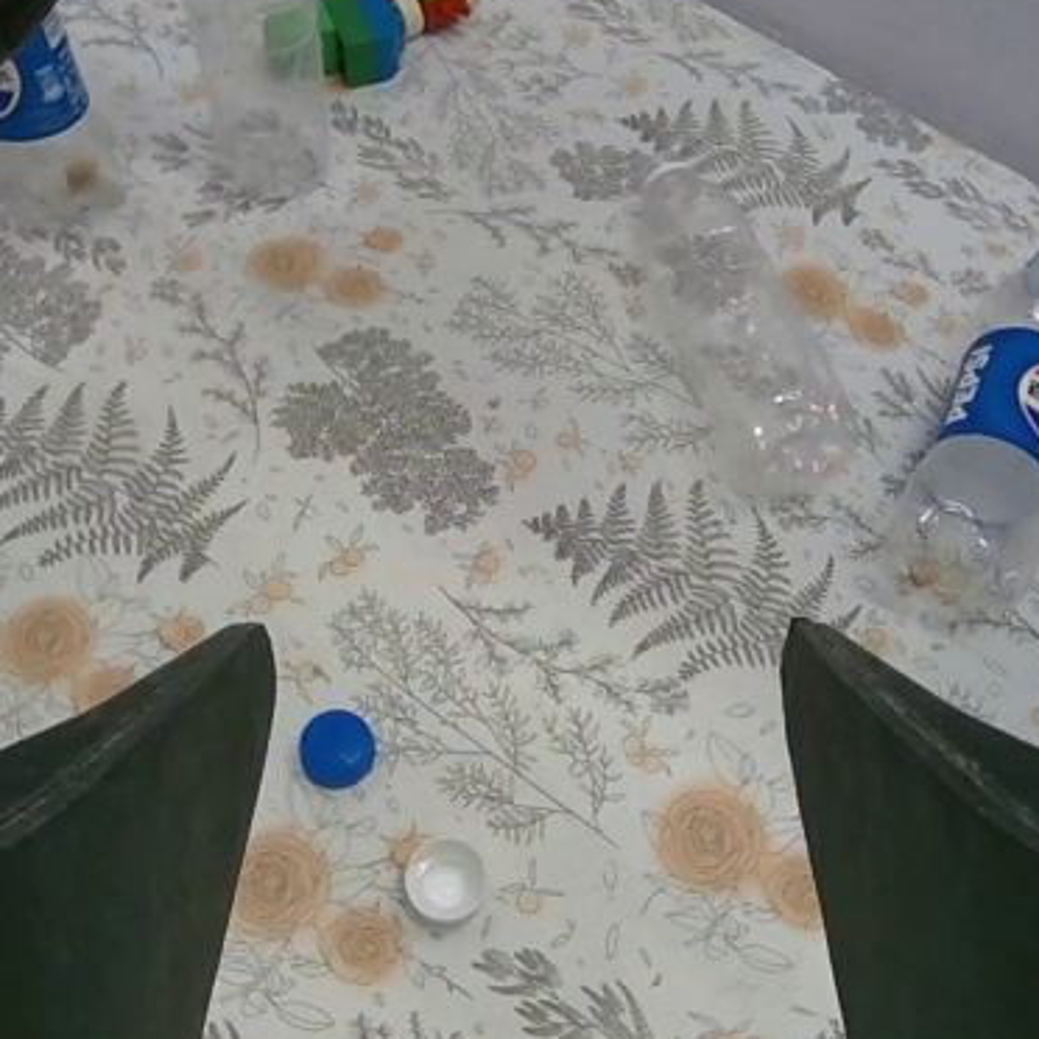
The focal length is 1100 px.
[request] Can you confirm whether the blue cap located at <333, 744> is wider than 0.045m? Yes or no?
[reply] No.
[request] Take the Pepsi-labelled bottle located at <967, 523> as the reference point: in the frame, is the blue cap located at <333, 744> up or down from it?
[reply] Down.
[request] left or right: which way does the blue cap located at <333, 744> go to reach the Pepsi-labelled bottle?
[reply] Right.
